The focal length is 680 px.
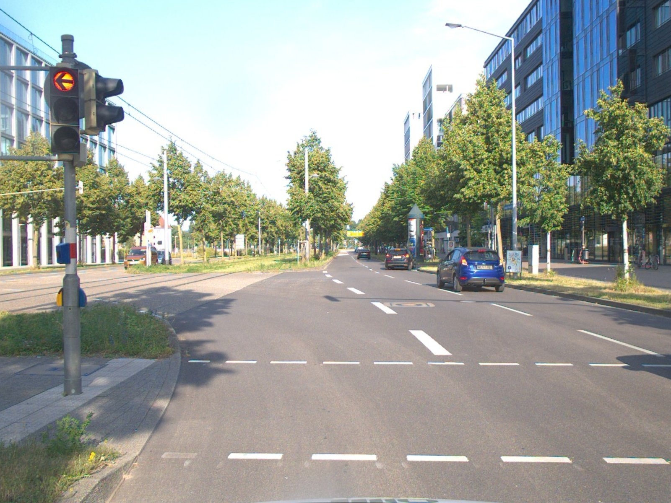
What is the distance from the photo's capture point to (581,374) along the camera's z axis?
8194 mm

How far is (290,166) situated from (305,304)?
41.8 meters

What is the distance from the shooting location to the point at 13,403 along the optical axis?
21.4 ft

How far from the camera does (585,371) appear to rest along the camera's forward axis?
27.3 feet

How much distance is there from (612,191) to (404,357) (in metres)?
14.4

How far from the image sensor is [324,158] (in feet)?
191

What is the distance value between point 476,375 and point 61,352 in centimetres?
555

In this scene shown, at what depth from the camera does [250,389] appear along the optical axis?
7351 millimetres

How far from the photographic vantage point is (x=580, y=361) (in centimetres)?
893

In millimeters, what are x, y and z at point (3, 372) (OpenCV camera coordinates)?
(-3906, 1362, 8063)

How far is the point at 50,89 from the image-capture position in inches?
279

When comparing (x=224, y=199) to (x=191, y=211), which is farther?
(x=224, y=199)

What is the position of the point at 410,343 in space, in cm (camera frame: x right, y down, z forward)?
(118, 139, 1065)

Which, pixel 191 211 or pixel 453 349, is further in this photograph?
pixel 191 211

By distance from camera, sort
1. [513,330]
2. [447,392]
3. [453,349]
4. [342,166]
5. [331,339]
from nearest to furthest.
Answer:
1. [447,392]
2. [453,349]
3. [331,339]
4. [513,330]
5. [342,166]

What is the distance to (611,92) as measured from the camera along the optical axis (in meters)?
21.5

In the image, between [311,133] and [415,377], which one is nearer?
[415,377]

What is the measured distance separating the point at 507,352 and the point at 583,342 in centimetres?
175

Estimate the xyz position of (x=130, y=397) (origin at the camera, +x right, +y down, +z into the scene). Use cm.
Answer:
(-205, 139, 680)

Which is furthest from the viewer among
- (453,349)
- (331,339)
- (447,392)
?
(331,339)

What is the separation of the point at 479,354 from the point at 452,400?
3067mm

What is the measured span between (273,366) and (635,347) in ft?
18.4

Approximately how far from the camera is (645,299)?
17.0 meters
